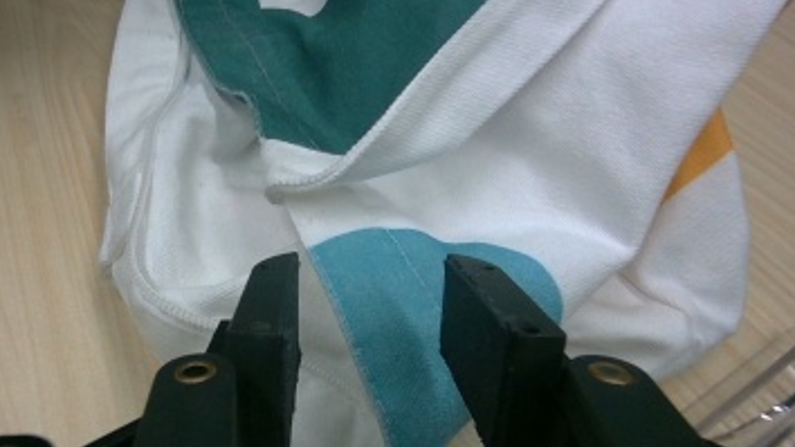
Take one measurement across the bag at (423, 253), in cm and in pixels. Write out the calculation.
Actual size: about 23.0 cm
Edges: (102, 253), (744, 253)
Apparent size = 744 - 102 = 642 px
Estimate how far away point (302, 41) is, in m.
0.220
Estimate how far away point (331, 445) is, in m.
0.154
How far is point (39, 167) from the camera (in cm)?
21.2
